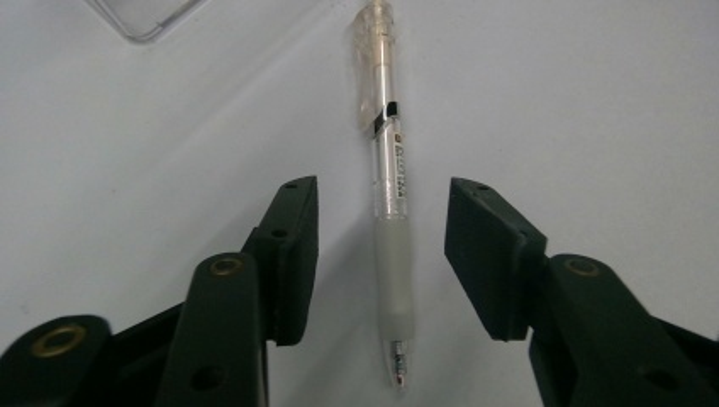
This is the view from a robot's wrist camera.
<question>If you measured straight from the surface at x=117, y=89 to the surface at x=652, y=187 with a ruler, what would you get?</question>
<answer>209 millimeters</answer>
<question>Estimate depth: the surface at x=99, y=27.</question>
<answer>145 millimeters</answer>
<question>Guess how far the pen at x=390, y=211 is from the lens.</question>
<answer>130 millimeters</answer>
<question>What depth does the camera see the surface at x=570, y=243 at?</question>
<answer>134 millimeters</answer>
